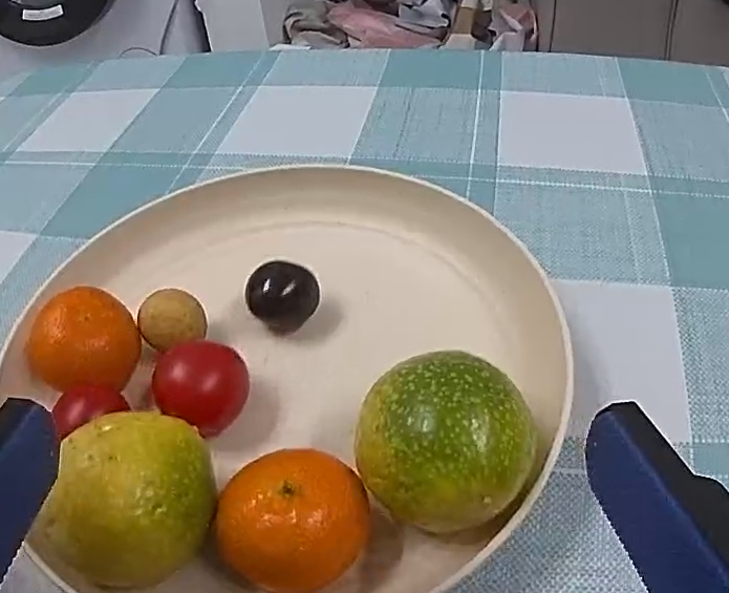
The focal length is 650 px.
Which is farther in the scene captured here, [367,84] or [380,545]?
[367,84]

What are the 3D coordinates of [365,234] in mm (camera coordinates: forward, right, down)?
(264, 1, -25)

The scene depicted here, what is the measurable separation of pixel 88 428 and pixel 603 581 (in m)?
0.150

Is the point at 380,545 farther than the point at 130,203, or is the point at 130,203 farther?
the point at 130,203

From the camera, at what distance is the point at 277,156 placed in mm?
327

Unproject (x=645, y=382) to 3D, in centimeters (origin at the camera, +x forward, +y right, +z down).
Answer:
(21.1, 9.9, 3.2)

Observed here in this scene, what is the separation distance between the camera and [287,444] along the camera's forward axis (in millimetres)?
206

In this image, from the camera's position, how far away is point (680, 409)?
201 mm

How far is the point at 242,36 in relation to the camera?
116.4 cm

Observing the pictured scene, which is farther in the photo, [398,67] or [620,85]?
[398,67]

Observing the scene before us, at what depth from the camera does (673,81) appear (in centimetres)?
35.0

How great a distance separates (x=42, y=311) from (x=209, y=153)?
0.515ft

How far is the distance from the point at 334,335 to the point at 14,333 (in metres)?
0.120

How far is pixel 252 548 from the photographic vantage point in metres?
0.154

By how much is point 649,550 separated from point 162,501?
114mm

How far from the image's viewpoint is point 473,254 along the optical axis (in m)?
0.240

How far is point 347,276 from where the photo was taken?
0.253 metres

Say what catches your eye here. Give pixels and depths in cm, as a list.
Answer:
- dark plum (281, 294): 22.3 cm
- cream plate (398, 220): 26.1 cm
- small tan fruit (173, 317): 21.8 cm
